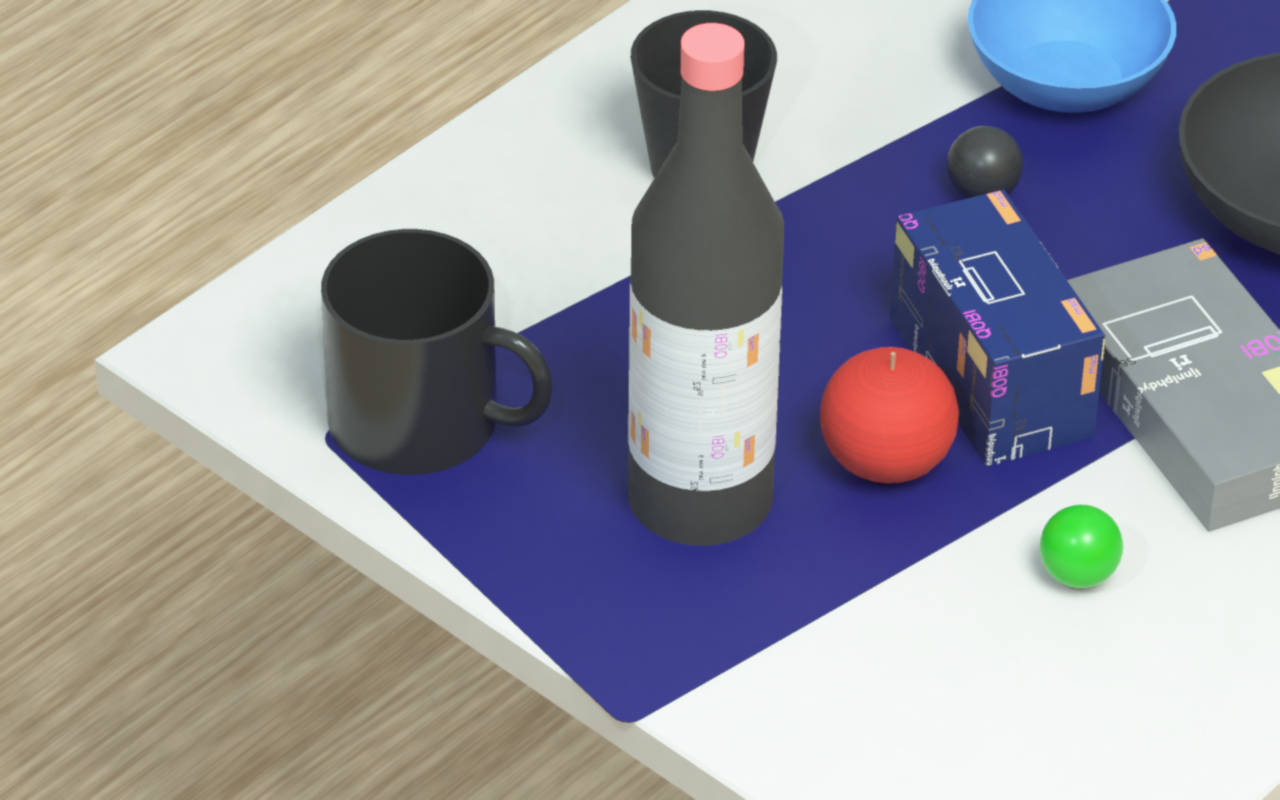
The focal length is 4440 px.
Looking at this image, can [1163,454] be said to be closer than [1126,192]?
Yes

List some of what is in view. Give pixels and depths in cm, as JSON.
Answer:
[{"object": "bottle", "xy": [705, 316], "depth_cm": 218.9}, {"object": "bowl", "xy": [1072, 48], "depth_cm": 259.6}]

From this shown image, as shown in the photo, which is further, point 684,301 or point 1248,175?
point 1248,175

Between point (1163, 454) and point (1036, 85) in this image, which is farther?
point (1036, 85)

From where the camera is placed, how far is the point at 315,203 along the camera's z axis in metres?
3.59

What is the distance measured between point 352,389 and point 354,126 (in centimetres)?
137.3

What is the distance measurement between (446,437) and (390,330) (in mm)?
87

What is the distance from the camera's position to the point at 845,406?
2297 millimetres

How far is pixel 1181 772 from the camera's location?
7.177ft

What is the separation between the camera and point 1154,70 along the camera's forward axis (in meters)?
2.53

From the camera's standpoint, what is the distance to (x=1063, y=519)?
225.9 centimetres

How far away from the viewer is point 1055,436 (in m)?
2.35

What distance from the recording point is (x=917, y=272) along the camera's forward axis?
2.37 meters

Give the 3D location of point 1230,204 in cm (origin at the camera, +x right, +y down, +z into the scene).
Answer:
(32.2, -10.7, 242.4)

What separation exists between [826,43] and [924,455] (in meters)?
0.39

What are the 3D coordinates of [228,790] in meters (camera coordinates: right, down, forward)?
(-0.289, 0.274, 3.123)

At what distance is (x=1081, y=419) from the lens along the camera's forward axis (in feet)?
7.70

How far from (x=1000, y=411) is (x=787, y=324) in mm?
158
